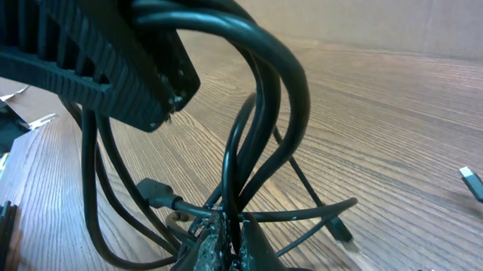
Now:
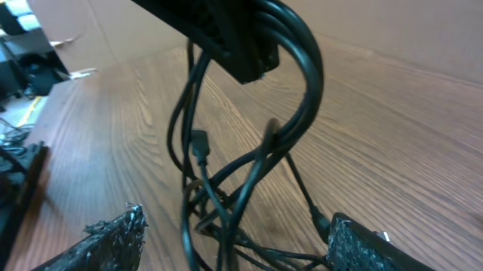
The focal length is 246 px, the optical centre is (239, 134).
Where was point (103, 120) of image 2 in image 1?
[71, 164]
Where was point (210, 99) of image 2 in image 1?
[174, 119]
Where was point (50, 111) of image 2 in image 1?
[13, 167]
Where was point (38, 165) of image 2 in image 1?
[8, 227]
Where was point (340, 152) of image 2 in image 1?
[301, 143]
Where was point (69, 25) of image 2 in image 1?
hidden
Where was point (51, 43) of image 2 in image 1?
[2, 98]
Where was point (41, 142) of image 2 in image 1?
[8, 202]
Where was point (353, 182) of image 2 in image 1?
[316, 169]
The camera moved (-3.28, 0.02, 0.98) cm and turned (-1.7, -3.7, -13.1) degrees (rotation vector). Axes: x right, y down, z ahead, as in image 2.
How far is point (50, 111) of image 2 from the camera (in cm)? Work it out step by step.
In image 1: (13, 167)
Lens distortion: small
Without the rotation = (13, 167) rotated by (1.7, 3.7, 13.1) degrees = (40, 111)
Shift in x = 40 - 50 = -10 px
Pixels from centre = 40 - 239 = -199 px
Depth = (focal length · move right - pixels from centre · move ahead) / shift = (246 · (-3.28) - (-199) · 0.98) / (-10) = (-806.88 - (-195.02)) / (-10) = -611.86 / (-10) = 61.2 cm
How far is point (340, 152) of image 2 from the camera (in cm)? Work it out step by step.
In image 1: (301, 143)
Lens distortion: small
Without the rotation = (301, 143) rotated by (1.7, 3.7, 13.1) degrees = (315, 152)
Shift in x = 315 - 340 = -25 px
Pixels from centre = 315 - 239 = 76 px
Depth = (focal length · move right - pixels from centre · move ahead) / shift = (246 · (-3.28) - 76 · 0.98) / (-25) = (-806.88 - 74.48) / (-25) = -881.36 / (-25) = 35.3 cm
